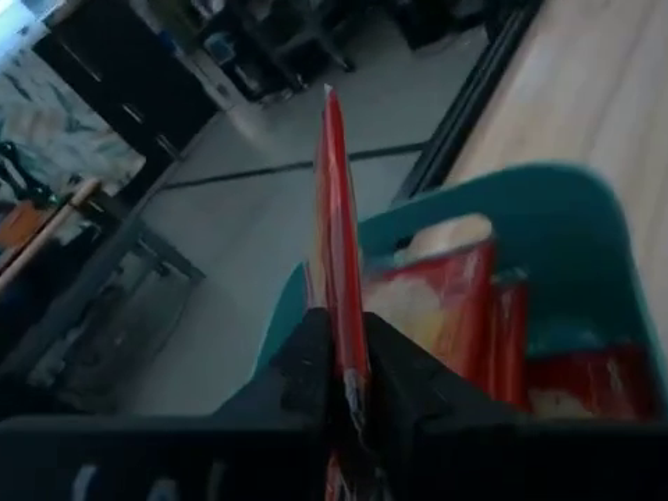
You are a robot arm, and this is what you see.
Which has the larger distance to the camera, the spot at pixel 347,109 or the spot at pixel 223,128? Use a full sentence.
As for the spot at pixel 347,109 and the spot at pixel 223,128, the farther away is the spot at pixel 223,128.
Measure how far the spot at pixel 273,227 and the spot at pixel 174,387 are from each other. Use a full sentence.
The distance of the spot at pixel 273,227 from the spot at pixel 174,387 is about 100 centimeters.
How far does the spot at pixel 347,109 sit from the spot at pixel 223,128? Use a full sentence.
The segment joining the spot at pixel 223,128 and the spot at pixel 347,109 has a length of 208 centimeters.
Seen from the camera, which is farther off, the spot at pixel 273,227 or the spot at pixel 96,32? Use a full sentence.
Of the spot at pixel 273,227 and the spot at pixel 96,32, the more distant from the viewpoint is the spot at pixel 96,32.
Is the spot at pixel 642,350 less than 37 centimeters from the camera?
yes
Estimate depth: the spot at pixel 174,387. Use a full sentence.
In camera coordinates, the spot at pixel 174,387 has a depth of 206 centimeters.
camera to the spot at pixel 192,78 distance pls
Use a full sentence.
The z-distance from the camera to the spot at pixel 192,78 is 453 centimeters.
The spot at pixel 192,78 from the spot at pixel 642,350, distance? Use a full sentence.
Taking depth into account, the spot at pixel 192,78 and the spot at pixel 642,350 are 493 centimeters apart.
